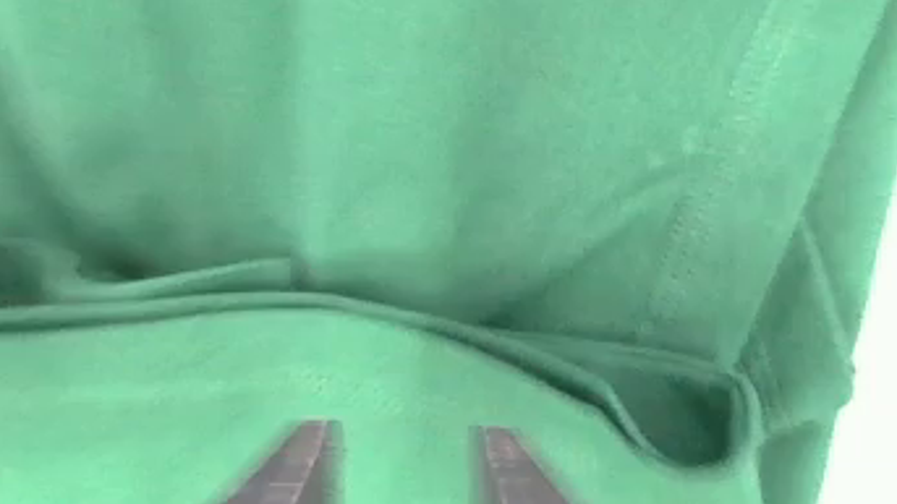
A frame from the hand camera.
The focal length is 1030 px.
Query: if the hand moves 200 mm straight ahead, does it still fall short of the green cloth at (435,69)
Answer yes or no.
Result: No
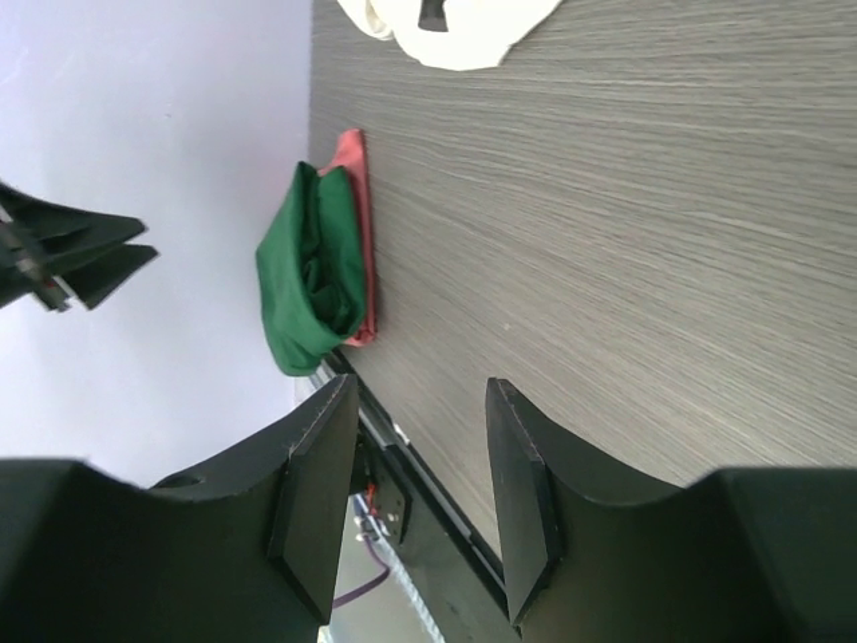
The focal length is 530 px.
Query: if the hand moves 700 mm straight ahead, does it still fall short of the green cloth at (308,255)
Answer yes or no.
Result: No
